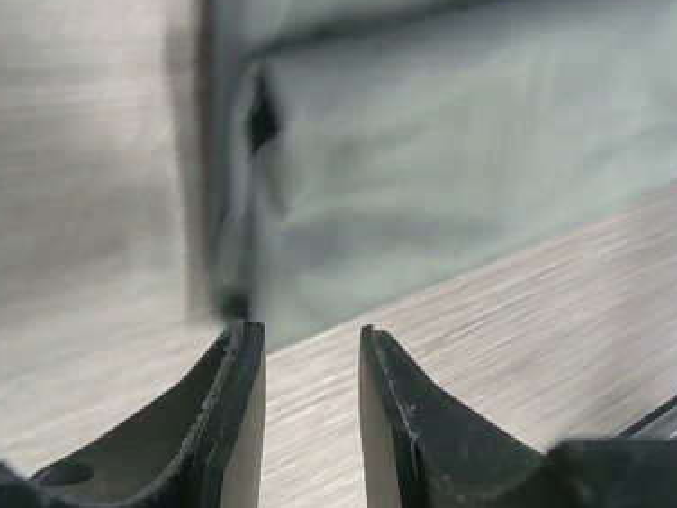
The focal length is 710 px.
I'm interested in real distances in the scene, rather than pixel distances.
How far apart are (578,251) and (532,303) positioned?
0.108ft

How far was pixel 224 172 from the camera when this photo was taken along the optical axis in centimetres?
16.5

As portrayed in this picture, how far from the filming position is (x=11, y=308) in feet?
0.486

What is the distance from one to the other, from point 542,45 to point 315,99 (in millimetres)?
84

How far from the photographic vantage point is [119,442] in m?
0.084

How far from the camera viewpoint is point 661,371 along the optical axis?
0.431 metres

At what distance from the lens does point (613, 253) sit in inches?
12.87

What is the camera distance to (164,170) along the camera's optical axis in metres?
0.160

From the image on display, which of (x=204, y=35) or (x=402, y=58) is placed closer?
(x=204, y=35)

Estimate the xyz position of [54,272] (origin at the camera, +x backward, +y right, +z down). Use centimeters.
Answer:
(-15.1, -6.1, 0.4)

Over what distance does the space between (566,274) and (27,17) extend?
24.0cm

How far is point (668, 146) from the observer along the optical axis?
10.72 inches

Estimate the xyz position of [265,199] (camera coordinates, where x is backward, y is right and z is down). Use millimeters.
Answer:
(-165, -17, -13)

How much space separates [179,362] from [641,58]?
180 millimetres

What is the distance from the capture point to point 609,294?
341 millimetres

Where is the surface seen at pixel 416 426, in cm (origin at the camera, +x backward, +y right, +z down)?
(-9.0, 1.0, 2.2)

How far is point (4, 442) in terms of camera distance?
6.23 inches

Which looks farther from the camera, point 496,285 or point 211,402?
point 496,285

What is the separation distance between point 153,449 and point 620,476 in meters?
0.061

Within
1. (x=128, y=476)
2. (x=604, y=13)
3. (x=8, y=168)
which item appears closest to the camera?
(x=128, y=476)

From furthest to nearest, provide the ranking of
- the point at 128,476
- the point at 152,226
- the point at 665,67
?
the point at 665,67
the point at 152,226
the point at 128,476

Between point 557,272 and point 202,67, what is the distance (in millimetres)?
194

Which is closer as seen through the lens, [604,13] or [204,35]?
[204,35]
